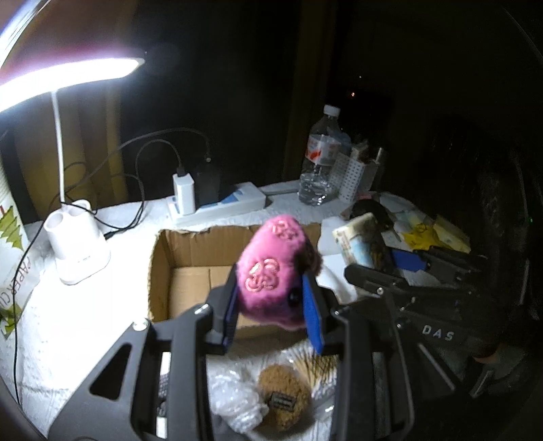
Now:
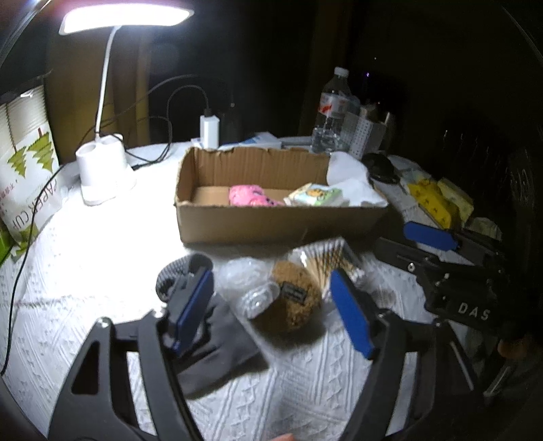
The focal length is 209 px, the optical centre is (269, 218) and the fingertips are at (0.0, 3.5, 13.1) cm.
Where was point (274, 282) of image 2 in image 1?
[262, 403]
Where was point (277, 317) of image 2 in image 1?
[268, 423]
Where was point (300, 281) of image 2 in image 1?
[289, 388]
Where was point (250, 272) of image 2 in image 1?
[238, 400]
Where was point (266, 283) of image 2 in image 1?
[255, 406]
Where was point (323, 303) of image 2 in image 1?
[313, 400]
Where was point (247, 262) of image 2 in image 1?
[234, 388]
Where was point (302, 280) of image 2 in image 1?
[291, 387]
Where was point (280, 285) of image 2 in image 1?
[269, 398]
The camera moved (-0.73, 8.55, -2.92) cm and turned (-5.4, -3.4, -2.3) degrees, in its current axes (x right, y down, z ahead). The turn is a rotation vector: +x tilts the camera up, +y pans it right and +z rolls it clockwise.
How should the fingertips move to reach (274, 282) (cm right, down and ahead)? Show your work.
Same point in image 1: (262, 403)
Lens distortion: too large to triangulate
Depth by eye ≈ 15.9 cm
Right of the camera ≈ 0.3 cm
Down from the camera ≈ 5.0 cm
Offset = (right, down, depth) − fingertips = (0.3, 5.0, 15.9) − (0.0, 3.5, 13.1) = (0.3, 1.5, 2.8) cm
Between the fingers? no
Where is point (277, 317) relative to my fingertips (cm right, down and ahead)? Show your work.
Same point in image 1: (268, 423)
Lens distortion: too large to triangulate
Depth by eye ≈ 15.8 cm
Right of the camera ≈ 0.6 cm
Down from the camera ≈ 8.1 cm
Offset = (right, down, depth) − fingertips = (0.6, 8.1, 15.8) − (0.0, 3.5, 13.1) = (0.6, 4.6, 2.7) cm
Between the fingers? no
